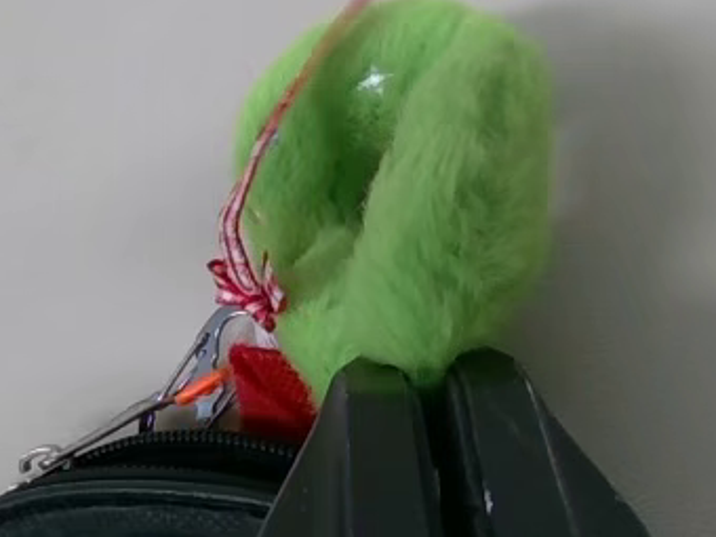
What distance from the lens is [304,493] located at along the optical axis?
2.72 inches

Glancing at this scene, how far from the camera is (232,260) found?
114 mm

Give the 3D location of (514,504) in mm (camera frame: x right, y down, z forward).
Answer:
(13, 19, 68)

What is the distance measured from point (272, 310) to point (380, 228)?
2.4cm

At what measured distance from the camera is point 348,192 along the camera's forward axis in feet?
0.379

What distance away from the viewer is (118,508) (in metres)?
0.110

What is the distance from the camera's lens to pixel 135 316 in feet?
0.529

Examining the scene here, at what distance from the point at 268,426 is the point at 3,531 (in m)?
0.043

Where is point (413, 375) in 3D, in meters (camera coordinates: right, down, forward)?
(0.006, 0.011, 0.085)

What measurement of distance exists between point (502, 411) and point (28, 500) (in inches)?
2.99

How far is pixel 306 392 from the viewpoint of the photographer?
111mm

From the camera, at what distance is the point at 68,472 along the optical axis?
0.386 ft

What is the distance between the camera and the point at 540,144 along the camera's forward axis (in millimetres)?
96

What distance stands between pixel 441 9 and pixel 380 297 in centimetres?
4.2

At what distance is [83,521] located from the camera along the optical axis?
11.3 centimetres

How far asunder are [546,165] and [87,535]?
0.257 feet

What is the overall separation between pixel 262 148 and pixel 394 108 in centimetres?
1.8

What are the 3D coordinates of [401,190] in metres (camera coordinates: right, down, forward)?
(0.005, -0.008, 0.091)
